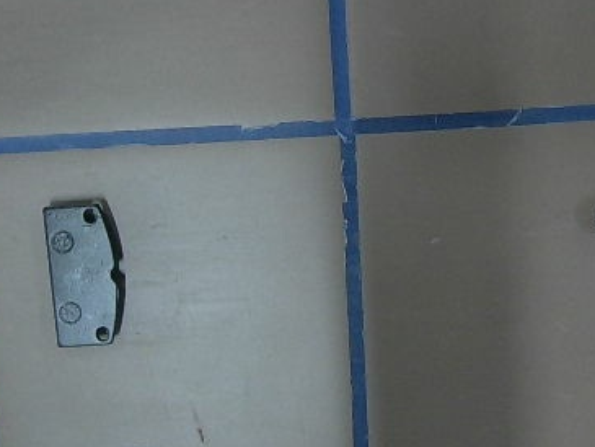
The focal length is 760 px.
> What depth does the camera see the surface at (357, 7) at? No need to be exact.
44 cm, roughly.
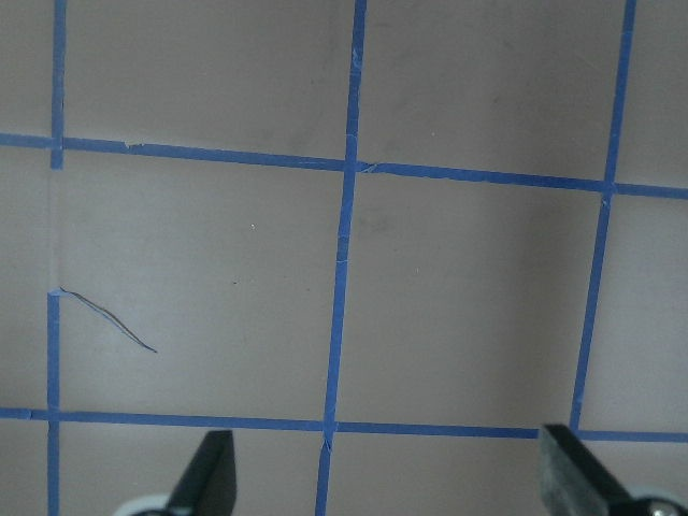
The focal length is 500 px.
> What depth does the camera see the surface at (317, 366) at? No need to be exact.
46 cm, roughly.
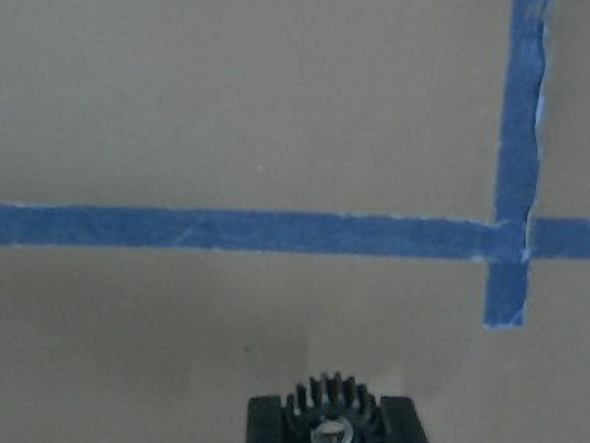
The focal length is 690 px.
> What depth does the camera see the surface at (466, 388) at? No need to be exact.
18 cm, roughly.
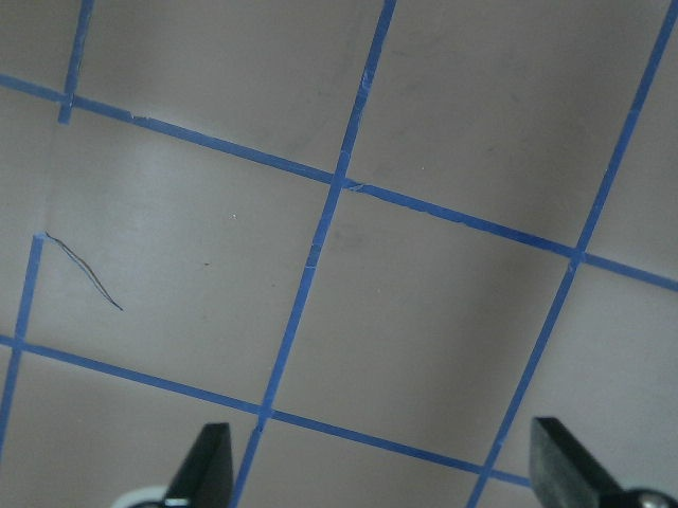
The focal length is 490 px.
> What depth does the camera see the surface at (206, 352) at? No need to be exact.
48 cm, roughly.
